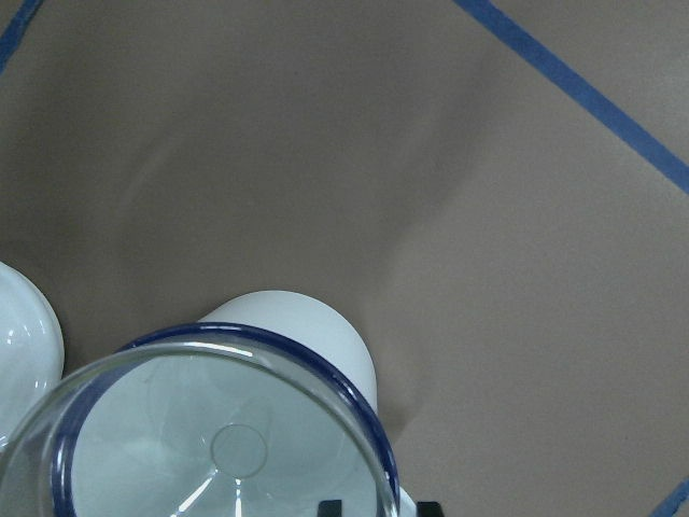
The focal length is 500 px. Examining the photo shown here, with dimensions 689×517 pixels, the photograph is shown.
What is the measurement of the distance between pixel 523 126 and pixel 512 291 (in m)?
0.08

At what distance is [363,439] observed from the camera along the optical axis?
15.8 cm

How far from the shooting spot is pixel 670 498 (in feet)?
0.80

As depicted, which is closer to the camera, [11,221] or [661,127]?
[661,127]

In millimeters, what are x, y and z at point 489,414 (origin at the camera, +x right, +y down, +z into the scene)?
(71, 75, 244)

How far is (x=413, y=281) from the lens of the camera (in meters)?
0.24

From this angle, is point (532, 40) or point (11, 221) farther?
point (11, 221)

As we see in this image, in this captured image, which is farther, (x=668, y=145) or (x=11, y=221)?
(x=11, y=221)

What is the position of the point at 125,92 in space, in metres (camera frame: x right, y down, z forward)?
(-0.104, -0.080, 0.237)

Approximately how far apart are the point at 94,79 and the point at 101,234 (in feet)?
0.24

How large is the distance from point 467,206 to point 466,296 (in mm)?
43

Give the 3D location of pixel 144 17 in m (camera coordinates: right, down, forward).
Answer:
(-0.093, -0.114, 0.233)

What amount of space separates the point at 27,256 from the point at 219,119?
120 mm

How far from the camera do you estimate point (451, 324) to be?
0.24 meters

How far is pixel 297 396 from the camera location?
16.9cm

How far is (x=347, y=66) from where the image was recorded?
23.0 cm

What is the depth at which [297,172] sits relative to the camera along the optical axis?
237 mm

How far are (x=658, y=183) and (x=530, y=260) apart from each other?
0.218 ft

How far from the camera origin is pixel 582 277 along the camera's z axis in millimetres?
234

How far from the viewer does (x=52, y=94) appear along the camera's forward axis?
0.785 ft

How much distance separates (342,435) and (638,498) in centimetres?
17.5
